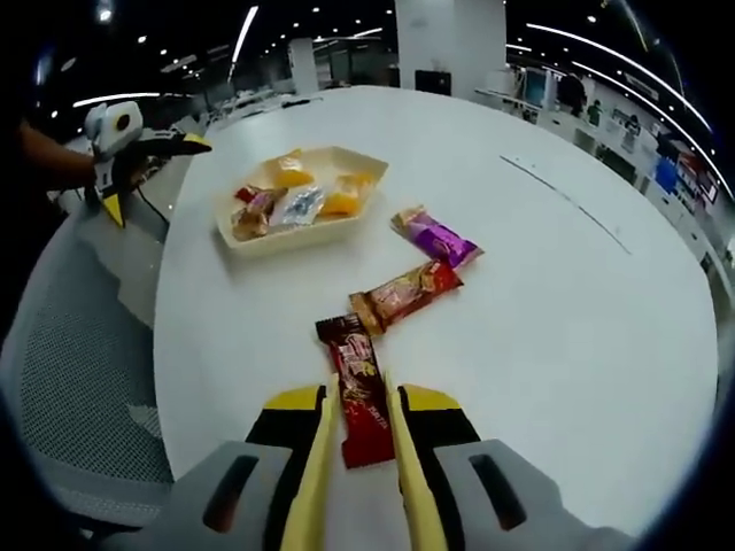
From the camera's viewpoint, the closer of the surface at [252, 389] and the surface at [554, 157] is the surface at [252, 389].
The real-world distance between the surface at [252, 389] and the surface at [317, 354] is approximately 0.054 m.
The z-distance from the camera to the surface at [233, 194] is 0.275 m.
